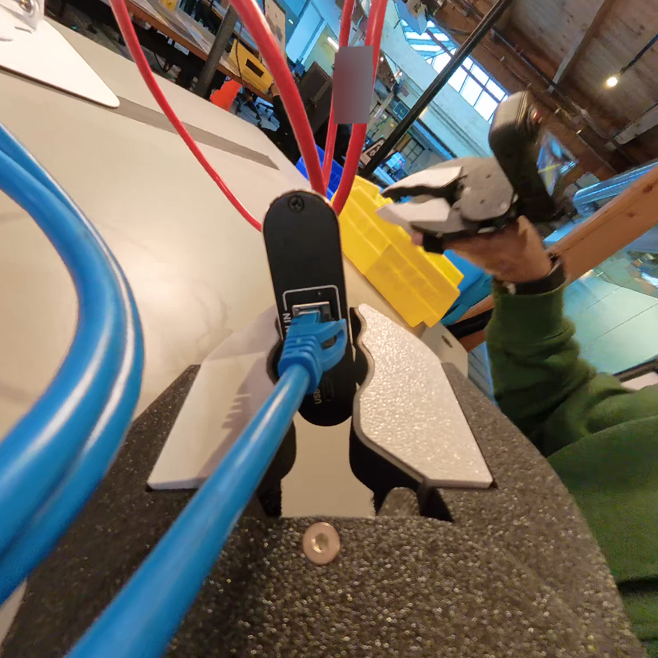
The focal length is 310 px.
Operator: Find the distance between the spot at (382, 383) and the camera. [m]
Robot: 0.087m.
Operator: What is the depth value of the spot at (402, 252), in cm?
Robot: 52.4cm.
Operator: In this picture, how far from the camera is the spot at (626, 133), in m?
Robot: 4.203m.
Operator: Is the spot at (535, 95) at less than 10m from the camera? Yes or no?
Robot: Yes.
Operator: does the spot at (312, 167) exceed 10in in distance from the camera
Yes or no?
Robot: No.
